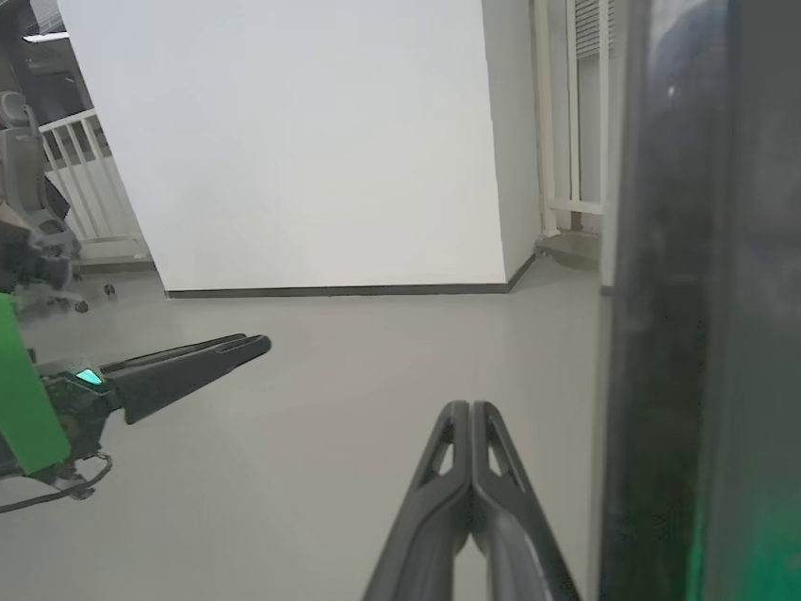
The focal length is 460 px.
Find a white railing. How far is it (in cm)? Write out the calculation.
Location: (81, 170)
Endpoints: (62, 119), (115, 257)
Apparent span = sqrt((115 - 62)**2 + (257 - 119)**2) = 148 px
True span ~ 72.0 cm
Distance = focal length * true span / apparent span = 460 * 72.0 / 148 = 223.8 cm
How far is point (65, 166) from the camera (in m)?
2.321
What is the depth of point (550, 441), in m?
0.828
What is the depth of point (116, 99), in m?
1.728
